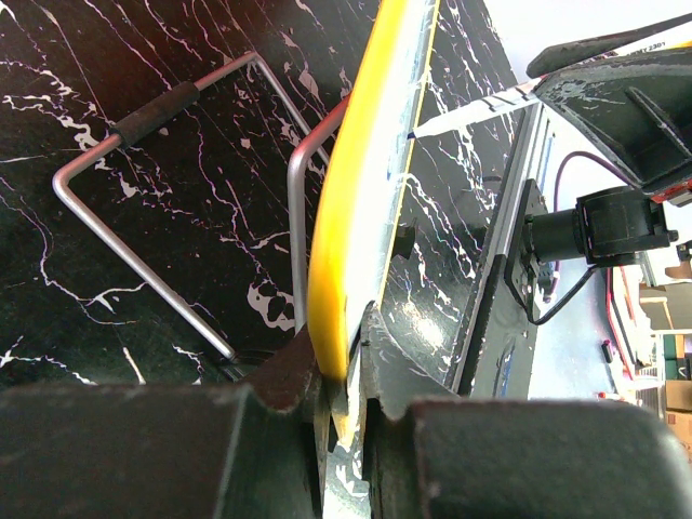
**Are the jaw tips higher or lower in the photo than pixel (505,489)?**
higher

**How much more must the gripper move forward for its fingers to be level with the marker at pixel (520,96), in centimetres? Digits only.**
9.8

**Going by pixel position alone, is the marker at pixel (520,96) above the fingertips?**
yes

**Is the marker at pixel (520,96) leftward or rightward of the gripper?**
right

